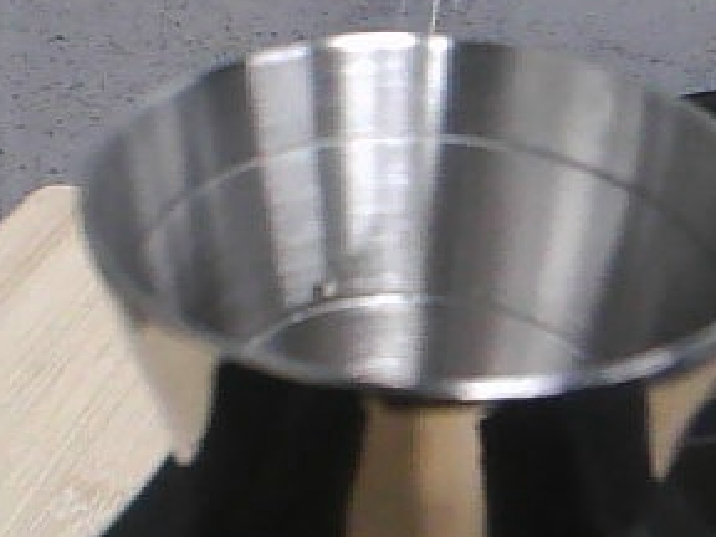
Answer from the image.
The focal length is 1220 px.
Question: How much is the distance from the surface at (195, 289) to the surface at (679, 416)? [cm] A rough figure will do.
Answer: 4 centimeters

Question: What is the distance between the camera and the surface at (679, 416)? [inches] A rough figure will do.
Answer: 3 inches

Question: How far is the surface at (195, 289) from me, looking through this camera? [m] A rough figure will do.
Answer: 0.10 meters

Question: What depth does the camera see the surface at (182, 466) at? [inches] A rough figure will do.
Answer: 4 inches

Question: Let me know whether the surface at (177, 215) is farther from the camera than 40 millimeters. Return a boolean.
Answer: true

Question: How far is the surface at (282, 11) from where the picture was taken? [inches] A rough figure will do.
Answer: 20 inches

